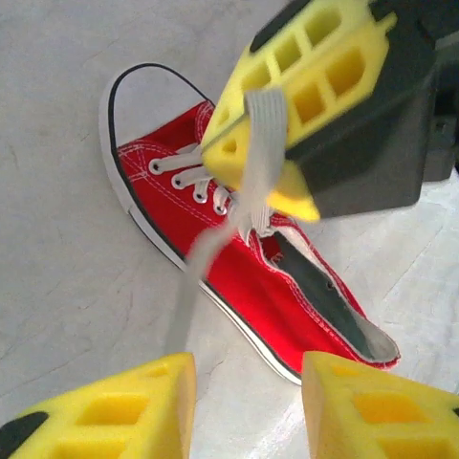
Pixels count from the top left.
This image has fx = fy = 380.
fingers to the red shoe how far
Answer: approximately 5.3 inches
